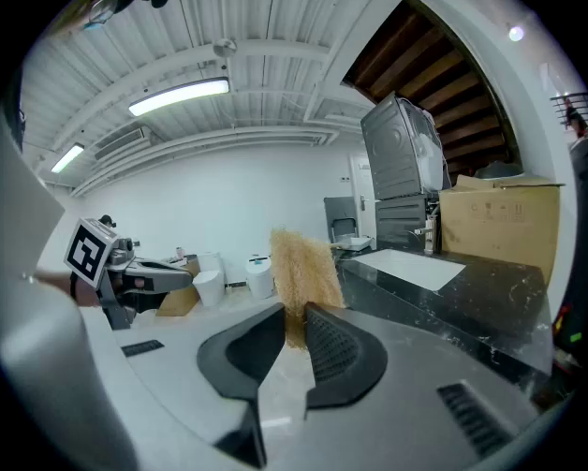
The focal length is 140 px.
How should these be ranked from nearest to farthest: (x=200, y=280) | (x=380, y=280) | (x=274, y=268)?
1. (x=274, y=268)
2. (x=380, y=280)
3. (x=200, y=280)

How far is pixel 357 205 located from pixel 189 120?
3447mm

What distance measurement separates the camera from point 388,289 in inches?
12.52

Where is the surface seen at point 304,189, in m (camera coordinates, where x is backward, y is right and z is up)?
(-2.541, 0.199, 0.852)

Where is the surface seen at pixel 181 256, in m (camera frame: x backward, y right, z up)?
(-1.859, -1.755, -0.325)

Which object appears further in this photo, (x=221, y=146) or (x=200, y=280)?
(x=221, y=146)

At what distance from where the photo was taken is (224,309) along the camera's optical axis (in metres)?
1.733

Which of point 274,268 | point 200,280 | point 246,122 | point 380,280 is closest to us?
point 274,268

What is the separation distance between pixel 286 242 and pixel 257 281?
194.2 cm

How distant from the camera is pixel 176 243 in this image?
2.139 m

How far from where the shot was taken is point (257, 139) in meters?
2.157

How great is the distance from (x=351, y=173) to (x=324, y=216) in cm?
113.5

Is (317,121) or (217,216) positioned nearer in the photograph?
(317,121)

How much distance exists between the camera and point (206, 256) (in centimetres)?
209.0

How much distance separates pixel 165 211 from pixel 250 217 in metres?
1.650

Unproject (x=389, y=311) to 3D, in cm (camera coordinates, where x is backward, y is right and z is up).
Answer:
(-30.3, 24.8, -20.0)

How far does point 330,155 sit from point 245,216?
206.9 cm

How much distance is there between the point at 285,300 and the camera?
108mm

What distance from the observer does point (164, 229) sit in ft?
6.805

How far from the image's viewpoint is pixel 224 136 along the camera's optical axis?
1864 mm

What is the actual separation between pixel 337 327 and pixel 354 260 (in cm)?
56.8

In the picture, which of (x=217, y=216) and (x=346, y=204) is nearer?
(x=217, y=216)

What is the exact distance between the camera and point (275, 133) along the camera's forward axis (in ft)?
6.670
